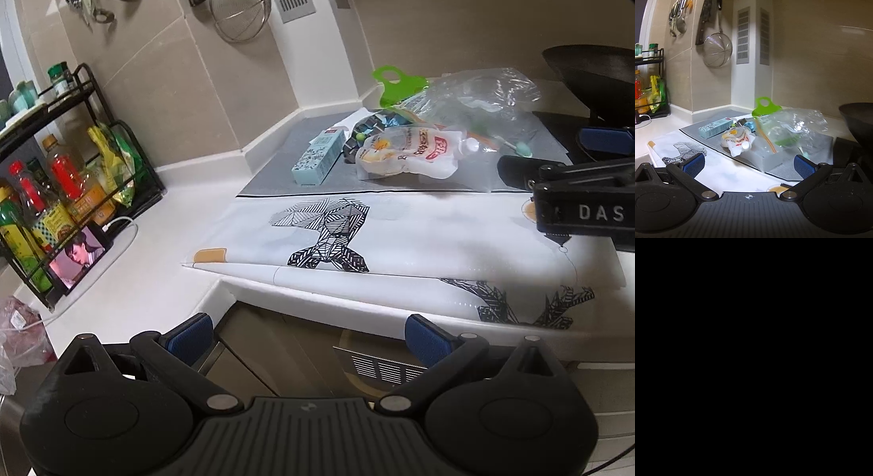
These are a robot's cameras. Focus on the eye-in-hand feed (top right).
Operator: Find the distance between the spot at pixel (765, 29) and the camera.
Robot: 54.9 cm
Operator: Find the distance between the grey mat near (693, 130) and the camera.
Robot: 44.1 cm
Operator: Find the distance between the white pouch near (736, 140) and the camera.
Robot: 28.8 cm
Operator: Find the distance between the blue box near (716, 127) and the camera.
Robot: 43.8 cm
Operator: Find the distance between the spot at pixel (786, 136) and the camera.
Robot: 32.7 cm
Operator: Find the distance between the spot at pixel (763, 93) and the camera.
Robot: 63.8 cm
